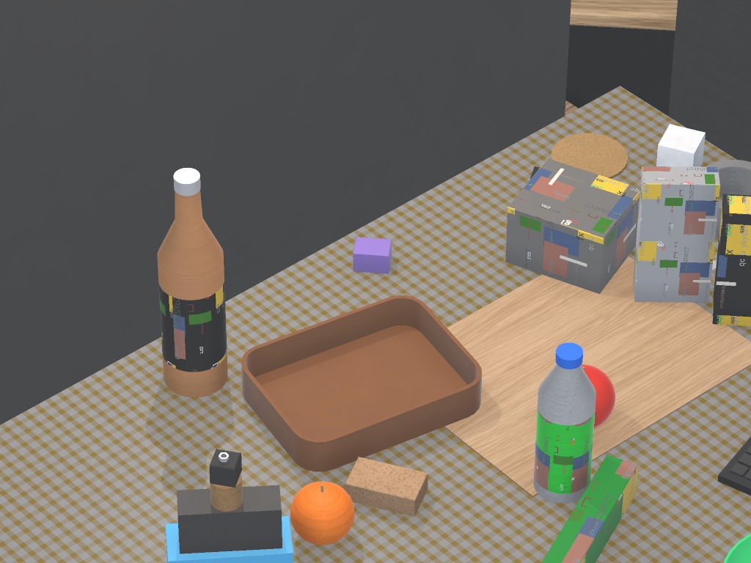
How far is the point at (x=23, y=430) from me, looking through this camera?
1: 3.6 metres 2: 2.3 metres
1
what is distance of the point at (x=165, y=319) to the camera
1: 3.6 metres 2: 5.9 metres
1
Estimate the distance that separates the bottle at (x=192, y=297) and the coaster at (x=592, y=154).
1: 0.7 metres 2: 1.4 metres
1
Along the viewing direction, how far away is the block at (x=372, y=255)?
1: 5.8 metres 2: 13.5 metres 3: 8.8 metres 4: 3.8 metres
4
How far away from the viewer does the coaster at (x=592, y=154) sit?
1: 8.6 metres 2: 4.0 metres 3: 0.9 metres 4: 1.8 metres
2
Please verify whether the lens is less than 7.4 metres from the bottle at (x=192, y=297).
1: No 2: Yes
2
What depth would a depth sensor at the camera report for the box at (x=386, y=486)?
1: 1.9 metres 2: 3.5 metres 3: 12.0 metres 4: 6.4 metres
2
